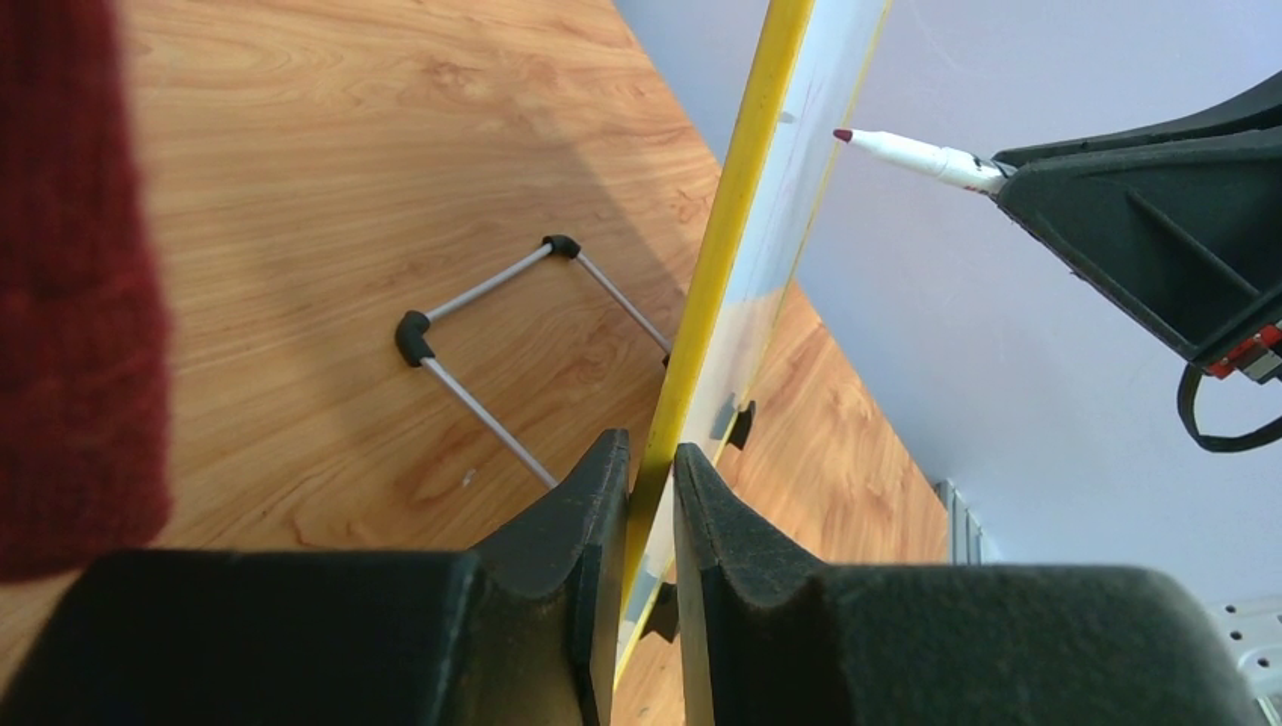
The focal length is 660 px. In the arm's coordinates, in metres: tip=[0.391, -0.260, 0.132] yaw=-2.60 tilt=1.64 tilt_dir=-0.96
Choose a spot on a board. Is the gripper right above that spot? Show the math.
Board: pixel (714, 336)
Spot straight below the gripper: (649, 451)
Offset right in the picture ~ -0.016 m (measured parallel to the ground, though from here the point appears right of the landing spot)
Offset up in the picture ~ -0.001 m
Picture right, in the arm's axes = (cos(yaw), sin(yaw)) = (cos(-2.60), sin(-2.60)) = (-0.857, -0.516)
Picture up, in the arm's axes = (-sin(yaw), cos(yaw)) = (0.516, -0.857)
Move = offset right * picture right + offset up * picture up = -0.016 * (-0.857, -0.516) + (-0.001) * (0.516, -0.857) = (0.013, 0.009) m
New position = tip + move = (0.391, -0.260) + (0.013, 0.009) = (0.404, -0.251) m
Distance to move = sqrt(0.013**2 + 0.009**2) = 0.016 m
Lined up (within 0.02 m)? 0.016 < 0.02, so yes
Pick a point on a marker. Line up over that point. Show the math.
Marker: pixel (968, 173)
Spot straight below the gripper: (649, 451)
Offset right in the picture ~ 0.048 m
Offset up in the picture ~ 0.083 m
Picture right, in the arm's axes = (cos(yaw), sin(yaw)) = (cos(-2.60), sin(-2.60)) = (-0.857, -0.516)
Picture up, in the arm's axes = (-sin(yaw), cos(yaw)) = (0.516, -0.857)
Move = offset right * picture right + offset up * picture up = 0.048 * (-0.857, -0.516) + 0.083 * (0.516, -0.857) = (0.002, -0.096) m
New position = tip + move = (0.391, -0.260) + (0.002, -0.096) = (0.393, -0.356) m
Distance to move = sqrt(0.002**2 + (-0.096)**2) = 0.096 m
Already lined up (within 0.02 m)? 0.096 >= 0.02, so no
